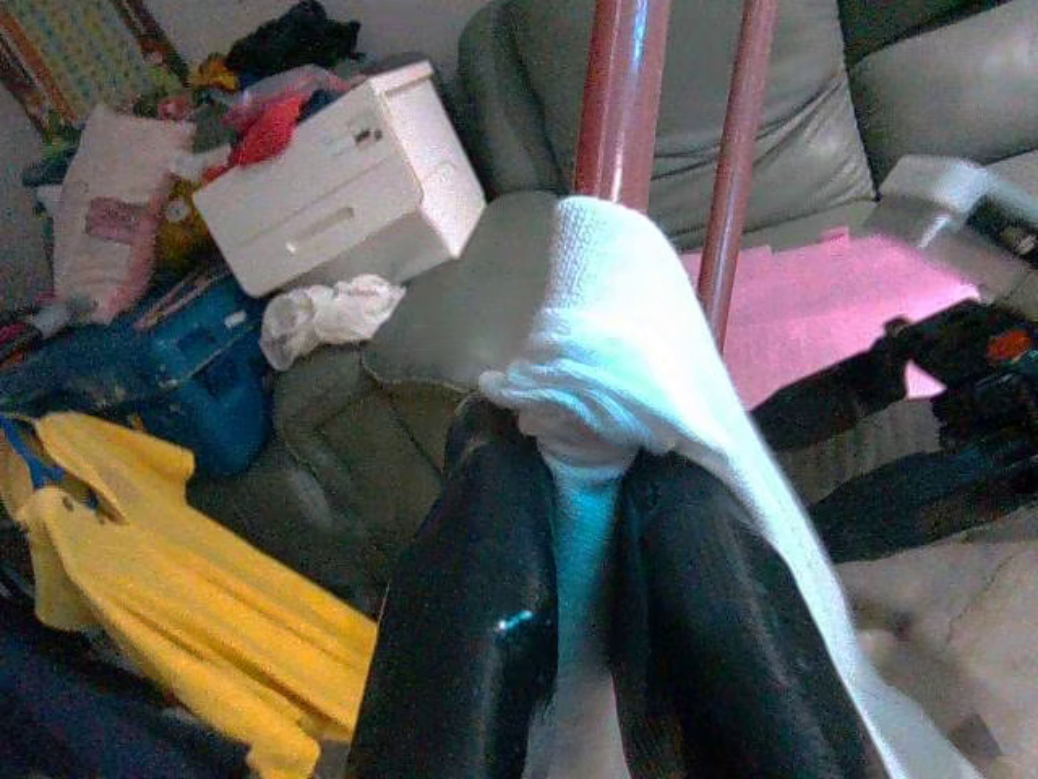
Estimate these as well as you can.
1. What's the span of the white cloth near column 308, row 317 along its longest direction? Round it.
0.25 m
